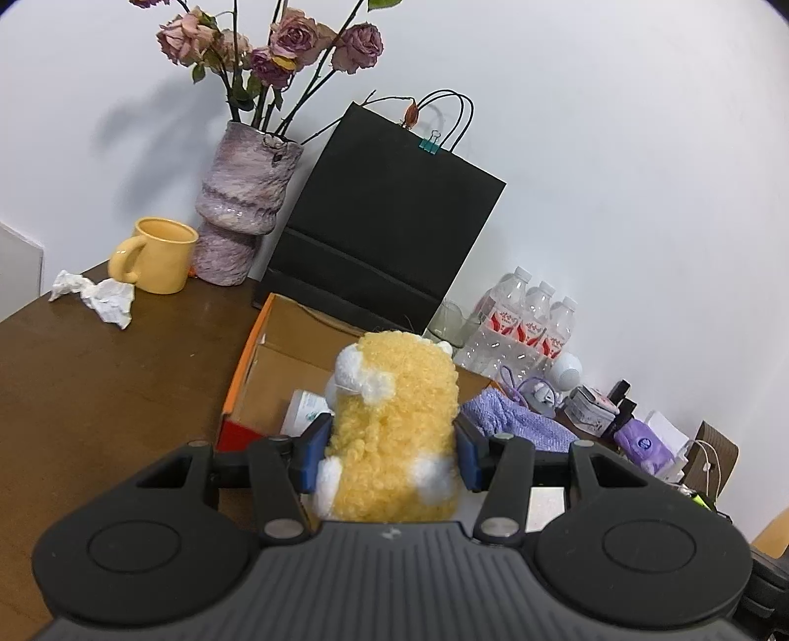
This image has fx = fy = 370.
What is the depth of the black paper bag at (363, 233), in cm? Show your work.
True size ≈ 25.2 cm
Opposite edges: (297, 199), (453, 280)
Apparent size = √((453 − 297)² + (280 − 199)²) = 176 px
Distance = focal length × true size ÷ apparent size = 370 × 25.2 ÷ 176 = 53.0 cm
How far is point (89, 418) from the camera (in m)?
0.215
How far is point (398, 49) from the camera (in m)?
0.480
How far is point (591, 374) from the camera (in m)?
0.774
